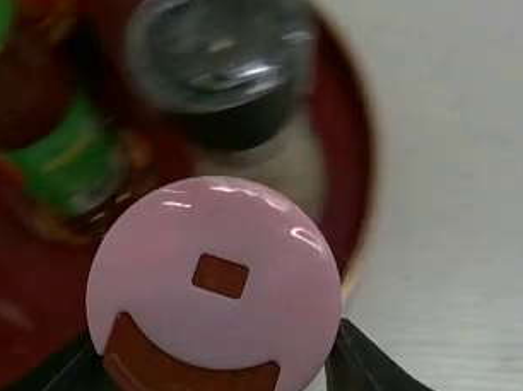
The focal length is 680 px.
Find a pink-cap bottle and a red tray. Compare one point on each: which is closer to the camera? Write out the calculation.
Pink-cap bottle: at (212, 299), depth ≈ 12.7 cm
Red tray: at (26, 308), depth ≈ 34.3 cm
Comparison: 12.7 < 34.3
Answer: pink-cap bottle
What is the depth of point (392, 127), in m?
0.352
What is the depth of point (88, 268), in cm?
34.5
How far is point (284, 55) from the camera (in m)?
0.216
